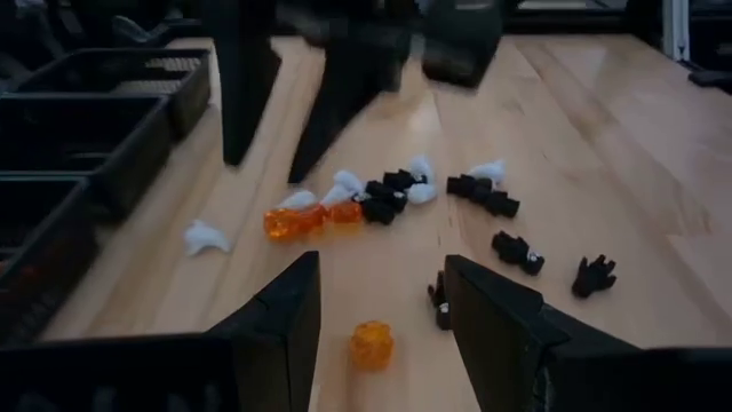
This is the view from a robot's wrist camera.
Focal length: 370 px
Which side of the image, left or right, is nearer to the white ghost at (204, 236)?
left
If the wrist camera were remounted upside down, on which side of the white ghost would the gripper show up in its photos, left or right?
left
If only the left half of the picture were kept, would the part of the dark bin at (116, 72) be cropped out?
no
